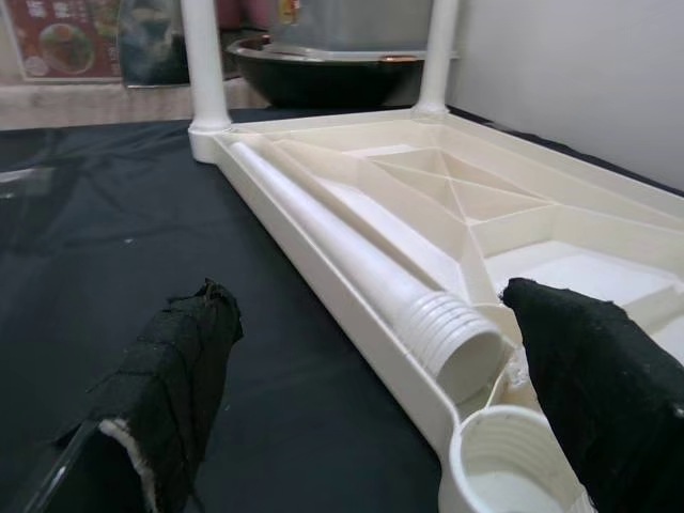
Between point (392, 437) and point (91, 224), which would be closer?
point (392, 437)

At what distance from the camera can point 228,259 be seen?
0.331 m

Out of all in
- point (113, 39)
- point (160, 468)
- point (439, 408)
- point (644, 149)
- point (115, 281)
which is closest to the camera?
point (160, 468)

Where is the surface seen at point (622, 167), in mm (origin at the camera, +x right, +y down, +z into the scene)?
(360, -119, 569)

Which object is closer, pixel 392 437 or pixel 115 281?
pixel 392 437

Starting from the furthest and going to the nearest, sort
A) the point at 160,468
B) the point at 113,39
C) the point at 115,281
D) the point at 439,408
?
1. the point at 113,39
2. the point at 115,281
3. the point at 439,408
4. the point at 160,468

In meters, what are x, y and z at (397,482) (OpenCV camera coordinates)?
(0.021, 0.095, 0.184)

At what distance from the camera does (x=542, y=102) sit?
2.140ft

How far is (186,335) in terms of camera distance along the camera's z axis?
0.246 feet

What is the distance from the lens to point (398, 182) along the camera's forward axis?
395 millimetres

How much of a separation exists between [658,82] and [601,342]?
594mm

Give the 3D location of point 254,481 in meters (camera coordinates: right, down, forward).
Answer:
(-0.039, 0.093, 0.182)

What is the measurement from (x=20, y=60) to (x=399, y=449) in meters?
1.011

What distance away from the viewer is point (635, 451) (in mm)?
63

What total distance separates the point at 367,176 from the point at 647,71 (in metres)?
0.382

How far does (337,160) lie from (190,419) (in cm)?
40.7

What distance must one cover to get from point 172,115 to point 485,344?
92.8cm

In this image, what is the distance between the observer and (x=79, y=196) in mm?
412

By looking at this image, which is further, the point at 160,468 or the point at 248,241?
the point at 248,241

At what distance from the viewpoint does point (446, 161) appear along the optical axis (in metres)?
0.468

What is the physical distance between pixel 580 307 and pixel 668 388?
0.022 metres

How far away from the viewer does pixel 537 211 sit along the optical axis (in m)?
0.357

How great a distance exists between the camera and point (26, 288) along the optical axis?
0.947ft
